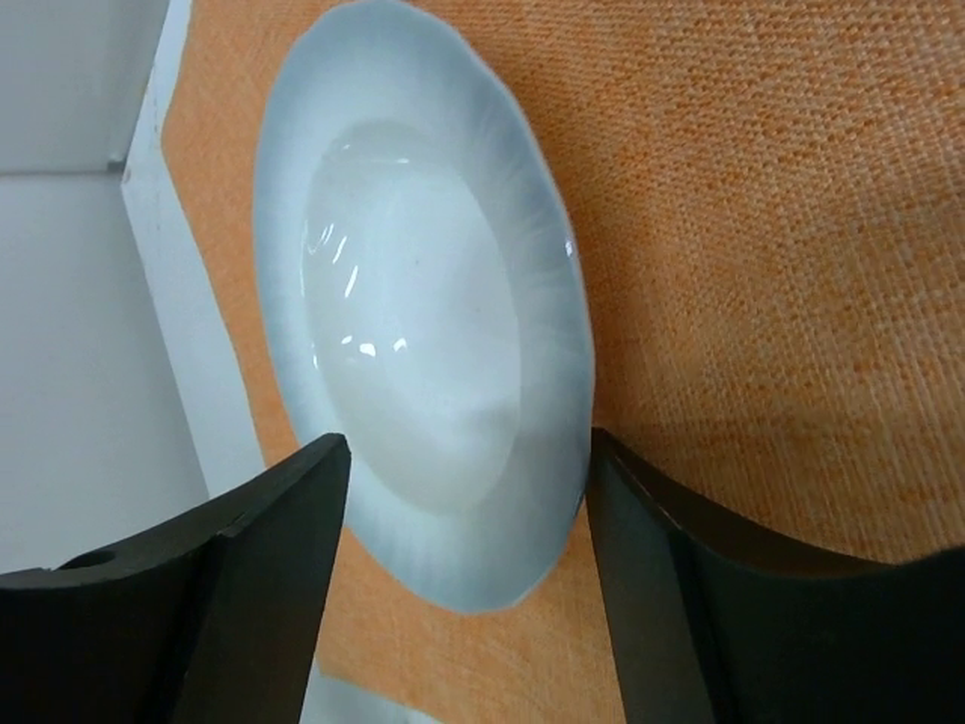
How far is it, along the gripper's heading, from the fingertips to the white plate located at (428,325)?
The white plate located at (428,325) is 6.5 centimetres ahead.

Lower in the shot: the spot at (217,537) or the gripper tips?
The spot at (217,537) is lower in the shot.

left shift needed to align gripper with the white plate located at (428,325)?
yes

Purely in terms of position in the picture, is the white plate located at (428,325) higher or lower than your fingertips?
The white plate located at (428,325) is higher in the picture.

